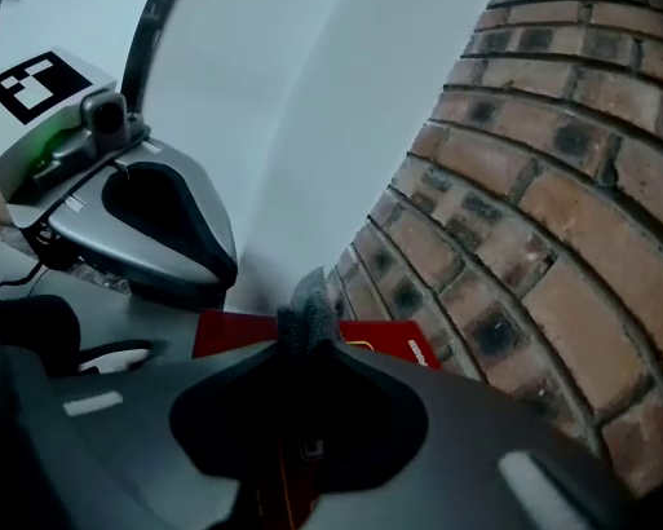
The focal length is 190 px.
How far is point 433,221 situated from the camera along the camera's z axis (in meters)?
0.220

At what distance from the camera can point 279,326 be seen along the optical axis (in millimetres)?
107

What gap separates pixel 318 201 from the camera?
312 mm

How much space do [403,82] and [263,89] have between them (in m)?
0.222

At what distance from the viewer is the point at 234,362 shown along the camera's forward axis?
70mm

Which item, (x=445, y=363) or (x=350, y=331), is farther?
(x=445, y=363)

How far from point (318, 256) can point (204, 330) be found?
29.0cm

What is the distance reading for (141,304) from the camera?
0.533m

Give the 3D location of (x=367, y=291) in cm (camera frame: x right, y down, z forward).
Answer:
(5.6, 4.1, 30.2)

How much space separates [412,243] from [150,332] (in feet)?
2.618

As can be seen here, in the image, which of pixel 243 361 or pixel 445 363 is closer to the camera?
pixel 243 361

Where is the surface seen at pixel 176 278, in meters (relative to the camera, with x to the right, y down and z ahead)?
(-0.073, 0.008, 0.076)

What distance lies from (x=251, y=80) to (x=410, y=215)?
334 mm

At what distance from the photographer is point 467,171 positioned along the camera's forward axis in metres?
0.184

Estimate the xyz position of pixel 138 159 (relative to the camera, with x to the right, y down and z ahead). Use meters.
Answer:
(-0.115, -0.062, 0.074)

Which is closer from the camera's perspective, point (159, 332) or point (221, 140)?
point (221, 140)

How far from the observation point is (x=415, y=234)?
0.792 ft

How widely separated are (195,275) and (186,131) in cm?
37.5

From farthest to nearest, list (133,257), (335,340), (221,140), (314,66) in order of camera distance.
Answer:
(221,140) → (314,66) → (335,340) → (133,257)

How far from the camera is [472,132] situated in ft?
0.573

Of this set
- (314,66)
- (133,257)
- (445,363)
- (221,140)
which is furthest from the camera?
(221,140)

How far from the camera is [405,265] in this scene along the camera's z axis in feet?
0.817

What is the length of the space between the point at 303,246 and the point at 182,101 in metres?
0.367
